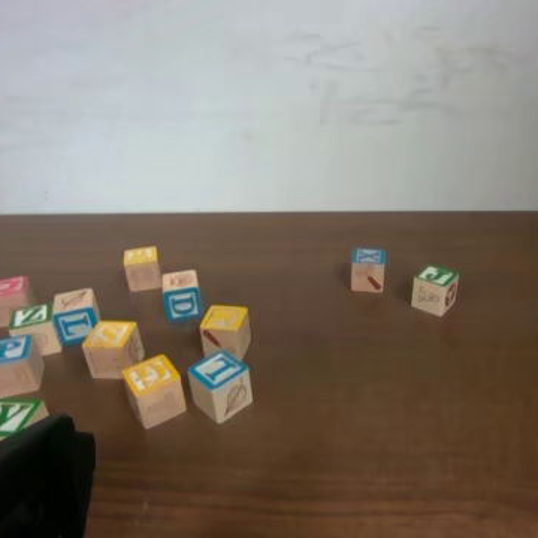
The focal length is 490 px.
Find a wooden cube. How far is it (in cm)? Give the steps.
Position in the image: (221, 390)
Opposite edges: (206, 359), (237, 412)
Size in the image = √((237 − 206)² + (412 − 359)²) = 61 px
Actual size ≈ 4.1 cm
Depth = focal length × actual size ÷ size in the image = 490 × 4.1 ÷ 61 = 32.9 cm
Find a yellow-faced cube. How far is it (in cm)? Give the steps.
Position in the image: (156, 387)
Opposite edges: (144, 362), (167, 419)
Size in the image = √((167 − 144)² + (419 − 362)²) = 61 px
Actual size ≈ 4.1 cm
Depth = focal length × actual size ÷ size in the image = 490 × 4.1 ÷ 61 = 32.9 cm
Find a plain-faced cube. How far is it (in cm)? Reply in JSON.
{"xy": [12, 360], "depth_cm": 33.6}
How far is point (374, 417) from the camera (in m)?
0.328
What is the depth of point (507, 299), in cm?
45.1
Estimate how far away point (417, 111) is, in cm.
57.1
